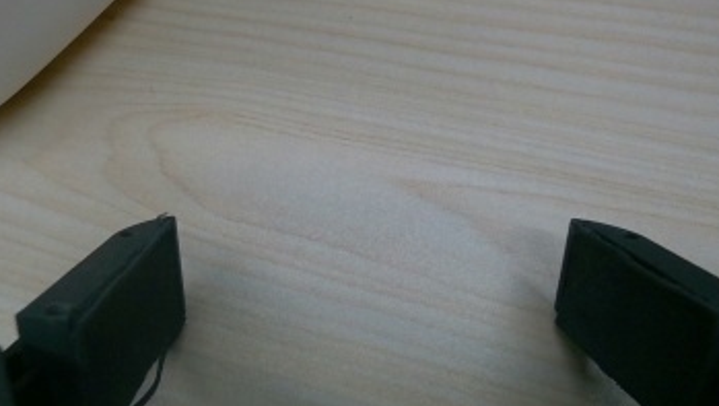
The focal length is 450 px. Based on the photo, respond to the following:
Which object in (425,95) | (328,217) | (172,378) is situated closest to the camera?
(172,378)

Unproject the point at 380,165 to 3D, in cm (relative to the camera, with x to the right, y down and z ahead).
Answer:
(0.5, -1.0, 11.9)

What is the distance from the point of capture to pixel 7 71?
117 millimetres

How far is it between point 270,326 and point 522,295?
57mm

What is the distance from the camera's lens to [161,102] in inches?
4.98

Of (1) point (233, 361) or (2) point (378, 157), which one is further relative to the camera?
(2) point (378, 157)

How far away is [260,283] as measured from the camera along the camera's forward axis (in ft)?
0.334

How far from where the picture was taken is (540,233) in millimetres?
113

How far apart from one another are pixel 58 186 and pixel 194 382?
0.211ft

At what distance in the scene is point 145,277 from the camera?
68mm

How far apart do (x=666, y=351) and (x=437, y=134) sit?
0.075 metres

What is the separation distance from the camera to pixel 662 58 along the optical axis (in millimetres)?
145

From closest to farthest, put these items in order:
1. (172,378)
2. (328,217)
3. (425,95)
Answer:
(172,378)
(328,217)
(425,95)

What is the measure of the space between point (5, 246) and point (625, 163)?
16.0cm

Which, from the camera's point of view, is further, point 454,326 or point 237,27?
point 237,27

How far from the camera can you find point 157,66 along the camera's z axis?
0.133 m

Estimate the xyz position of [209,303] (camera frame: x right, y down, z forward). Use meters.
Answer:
(-0.034, 0.023, 0.099)

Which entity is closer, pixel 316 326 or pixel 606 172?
pixel 316 326

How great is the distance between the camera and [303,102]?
12.9cm

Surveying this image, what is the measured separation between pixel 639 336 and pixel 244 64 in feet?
0.391

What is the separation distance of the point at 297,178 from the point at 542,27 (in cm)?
9.6

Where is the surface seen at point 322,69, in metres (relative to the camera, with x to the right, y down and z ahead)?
(-0.011, -0.041, 0.136)

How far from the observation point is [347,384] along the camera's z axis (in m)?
0.092
